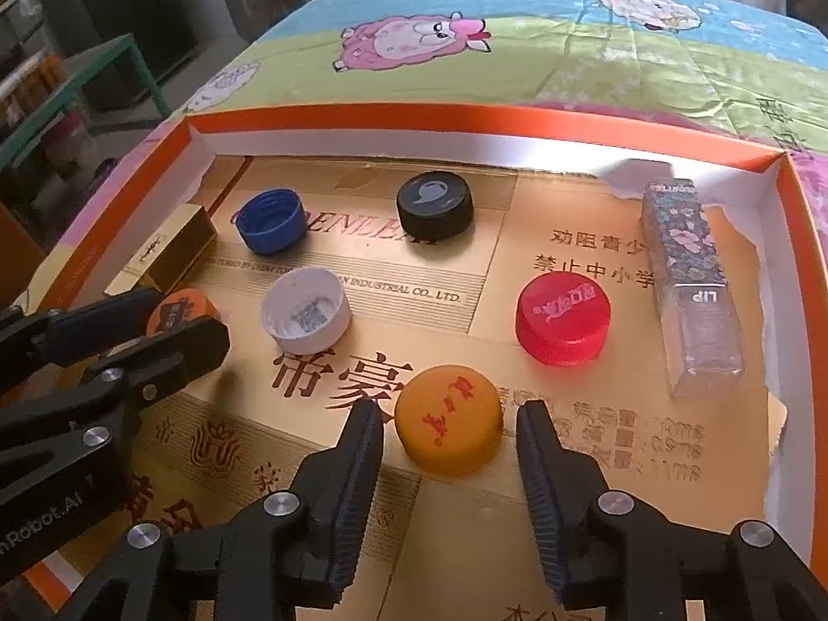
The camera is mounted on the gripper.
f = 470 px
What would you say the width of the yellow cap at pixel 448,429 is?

0.03 metres

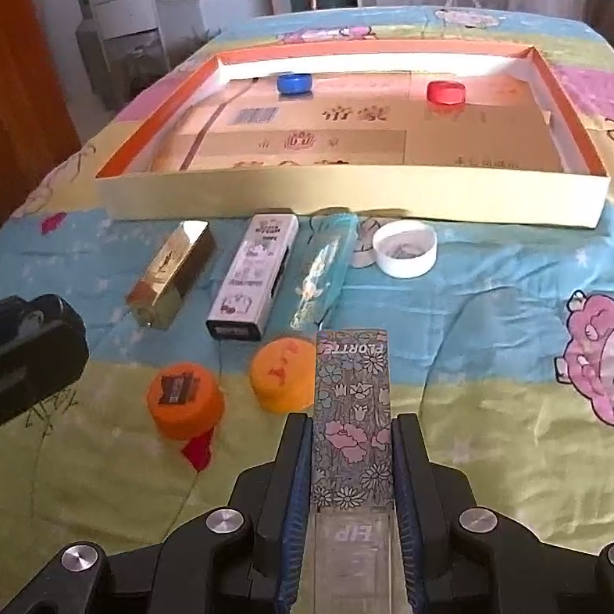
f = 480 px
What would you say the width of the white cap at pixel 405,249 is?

0.03 metres

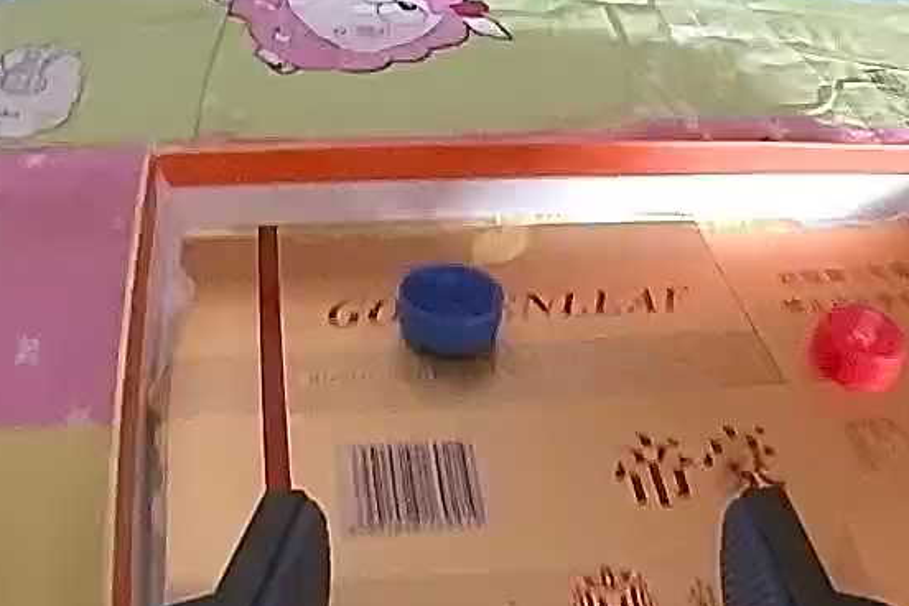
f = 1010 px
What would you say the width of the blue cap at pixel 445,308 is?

0.03 metres

